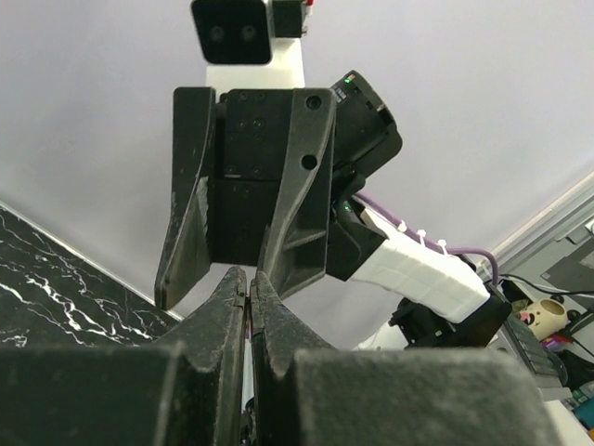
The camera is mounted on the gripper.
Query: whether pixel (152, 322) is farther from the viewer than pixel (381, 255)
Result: Yes
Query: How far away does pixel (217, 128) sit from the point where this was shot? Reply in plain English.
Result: The camera's distance to pixel (217, 128) comes out to 8.8 inches.
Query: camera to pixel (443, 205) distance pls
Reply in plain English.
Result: The distance between the lens and pixel (443, 205) is 29.6 inches.
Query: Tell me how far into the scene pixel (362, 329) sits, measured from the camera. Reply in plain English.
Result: Relative to the camera, pixel (362, 329) sits at a depth of 35.0 inches.
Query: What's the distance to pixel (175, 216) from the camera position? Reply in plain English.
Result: The distance between the lens and pixel (175, 216) is 7.0 inches.
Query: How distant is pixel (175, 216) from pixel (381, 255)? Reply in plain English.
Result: From pixel (381, 255) to pixel (175, 216) it is 9.5 inches.
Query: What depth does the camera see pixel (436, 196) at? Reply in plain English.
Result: The z-distance from the camera to pixel (436, 196) is 29.2 inches.
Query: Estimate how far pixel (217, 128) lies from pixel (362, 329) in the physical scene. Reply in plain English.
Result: The distance separating pixel (362, 329) and pixel (217, 128) is roughly 29.3 inches.
